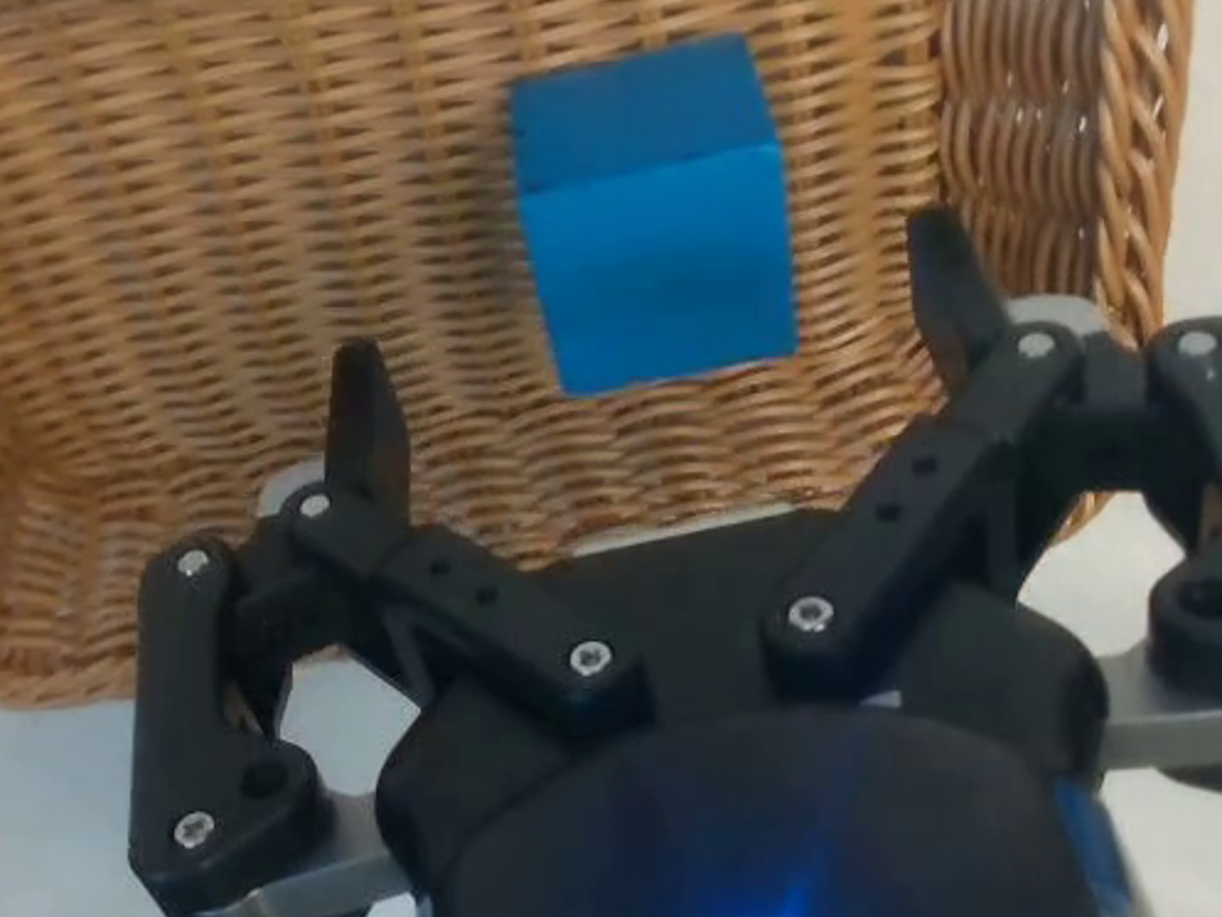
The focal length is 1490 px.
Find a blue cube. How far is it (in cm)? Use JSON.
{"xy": [650, 210], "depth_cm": 28.6}
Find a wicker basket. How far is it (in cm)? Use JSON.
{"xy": [15, 271], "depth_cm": 35.4}
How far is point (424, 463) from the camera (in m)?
0.386
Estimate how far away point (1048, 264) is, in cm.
32.1
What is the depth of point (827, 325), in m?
0.369
